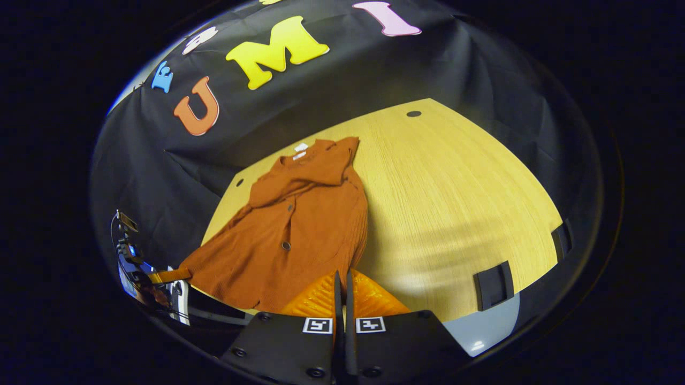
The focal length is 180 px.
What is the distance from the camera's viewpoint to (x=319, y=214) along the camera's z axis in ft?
1.121

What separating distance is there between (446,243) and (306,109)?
2.214 feet

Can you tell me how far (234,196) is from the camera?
2.063ft

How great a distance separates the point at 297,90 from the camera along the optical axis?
0.514 m

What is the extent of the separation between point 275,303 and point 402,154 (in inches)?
17.26

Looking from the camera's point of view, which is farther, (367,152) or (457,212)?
(367,152)

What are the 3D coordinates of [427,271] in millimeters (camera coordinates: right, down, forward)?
(117, 118, 196)

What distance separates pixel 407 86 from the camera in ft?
1.651

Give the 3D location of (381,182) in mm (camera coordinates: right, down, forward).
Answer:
(78, -35, 347)

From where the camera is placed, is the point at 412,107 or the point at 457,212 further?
the point at 412,107

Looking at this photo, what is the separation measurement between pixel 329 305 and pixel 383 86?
719mm

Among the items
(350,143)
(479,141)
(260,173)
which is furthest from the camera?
(260,173)

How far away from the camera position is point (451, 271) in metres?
0.180

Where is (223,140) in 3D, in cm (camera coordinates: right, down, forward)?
(-59.3, -31.7, 64.9)

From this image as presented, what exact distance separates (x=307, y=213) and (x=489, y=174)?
1.276 ft

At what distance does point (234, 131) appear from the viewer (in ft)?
2.042

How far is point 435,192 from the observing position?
0.275 metres

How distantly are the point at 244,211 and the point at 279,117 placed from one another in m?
0.452

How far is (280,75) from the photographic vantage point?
1.492 ft

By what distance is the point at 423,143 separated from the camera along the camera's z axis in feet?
1.227

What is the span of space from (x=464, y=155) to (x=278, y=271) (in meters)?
0.464

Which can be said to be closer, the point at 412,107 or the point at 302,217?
the point at 302,217

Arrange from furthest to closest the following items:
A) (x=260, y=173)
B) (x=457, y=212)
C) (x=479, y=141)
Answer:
(x=260, y=173)
(x=479, y=141)
(x=457, y=212)
